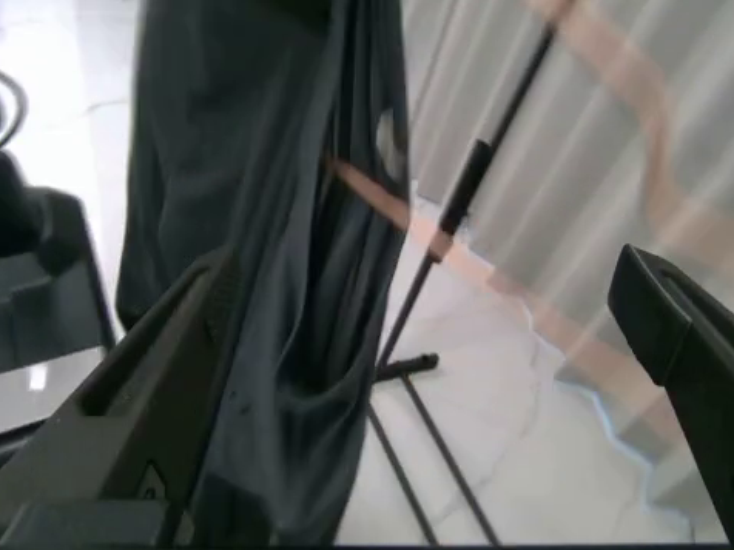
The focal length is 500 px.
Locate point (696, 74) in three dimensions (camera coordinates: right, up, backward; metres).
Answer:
(0.788, 0.481, -1.145)

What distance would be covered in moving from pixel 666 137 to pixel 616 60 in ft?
0.855

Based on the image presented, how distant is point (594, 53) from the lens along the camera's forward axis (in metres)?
1.382

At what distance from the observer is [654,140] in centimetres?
125.8

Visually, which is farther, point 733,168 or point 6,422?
point 733,168

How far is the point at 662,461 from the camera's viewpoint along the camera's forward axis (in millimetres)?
1356

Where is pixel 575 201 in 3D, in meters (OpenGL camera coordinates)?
(0.648, 0.231, -1.518)

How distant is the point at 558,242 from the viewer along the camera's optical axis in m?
1.606

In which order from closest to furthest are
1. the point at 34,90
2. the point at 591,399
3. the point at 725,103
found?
the point at 725,103 < the point at 591,399 < the point at 34,90

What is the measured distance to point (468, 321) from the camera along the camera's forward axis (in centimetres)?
165.9

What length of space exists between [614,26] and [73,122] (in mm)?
1797

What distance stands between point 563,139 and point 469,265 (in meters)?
0.565

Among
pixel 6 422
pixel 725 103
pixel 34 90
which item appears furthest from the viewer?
pixel 34 90

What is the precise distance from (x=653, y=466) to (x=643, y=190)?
2.583 ft

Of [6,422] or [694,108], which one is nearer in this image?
[6,422]

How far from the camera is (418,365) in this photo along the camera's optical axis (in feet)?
4.686

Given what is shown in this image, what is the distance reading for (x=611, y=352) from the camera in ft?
4.738

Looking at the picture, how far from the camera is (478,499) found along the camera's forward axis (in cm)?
121.3

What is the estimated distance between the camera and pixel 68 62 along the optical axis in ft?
6.815

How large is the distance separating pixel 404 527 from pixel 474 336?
0.674 m

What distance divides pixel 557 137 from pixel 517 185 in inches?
8.92

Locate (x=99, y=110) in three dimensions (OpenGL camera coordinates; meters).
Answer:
(-1.007, 0.622, -1.900)

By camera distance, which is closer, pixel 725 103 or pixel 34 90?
pixel 725 103
